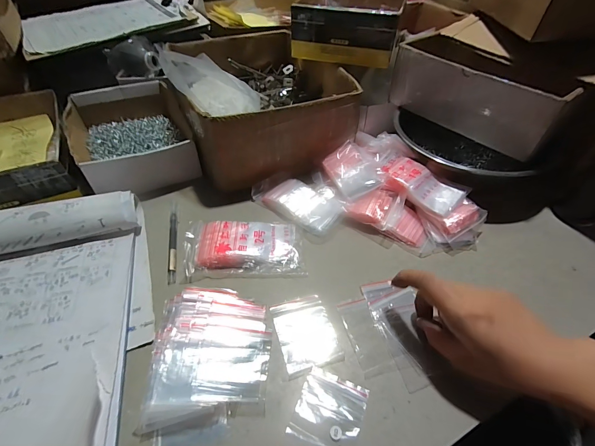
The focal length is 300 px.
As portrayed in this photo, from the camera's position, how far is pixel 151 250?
1.282 ft

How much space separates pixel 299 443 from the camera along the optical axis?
24.8 cm

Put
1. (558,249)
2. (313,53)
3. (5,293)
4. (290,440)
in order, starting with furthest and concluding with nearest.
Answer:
(313,53) > (558,249) > (5,293) > (290,440)

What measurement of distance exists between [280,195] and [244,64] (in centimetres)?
36.4

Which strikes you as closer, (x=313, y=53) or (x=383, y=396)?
(x=383, y=396)

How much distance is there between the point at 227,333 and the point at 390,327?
0.174m

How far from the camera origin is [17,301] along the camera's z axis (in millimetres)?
336

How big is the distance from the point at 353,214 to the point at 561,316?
263 mm

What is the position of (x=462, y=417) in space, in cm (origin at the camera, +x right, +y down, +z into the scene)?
(14.8, 17.4, 26.0)

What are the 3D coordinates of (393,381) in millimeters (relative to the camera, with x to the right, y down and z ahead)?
(93, 153, 282)

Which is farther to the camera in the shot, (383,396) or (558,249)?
(558,249)

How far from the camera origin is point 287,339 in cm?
31.1

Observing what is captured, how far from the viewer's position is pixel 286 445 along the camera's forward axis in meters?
0.247

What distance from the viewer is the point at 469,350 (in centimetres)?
25.4

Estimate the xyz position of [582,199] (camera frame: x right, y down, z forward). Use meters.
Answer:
(0.414, -0.033, 0.439)

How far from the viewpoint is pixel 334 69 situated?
546mm

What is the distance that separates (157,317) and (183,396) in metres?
0.096

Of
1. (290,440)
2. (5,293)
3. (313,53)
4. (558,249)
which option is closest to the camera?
(290,440)

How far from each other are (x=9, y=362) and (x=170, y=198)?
0.257m

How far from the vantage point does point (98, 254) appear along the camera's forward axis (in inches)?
14.77

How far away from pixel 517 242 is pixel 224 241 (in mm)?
395

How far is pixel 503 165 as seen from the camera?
518 mm

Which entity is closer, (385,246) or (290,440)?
(290,440)
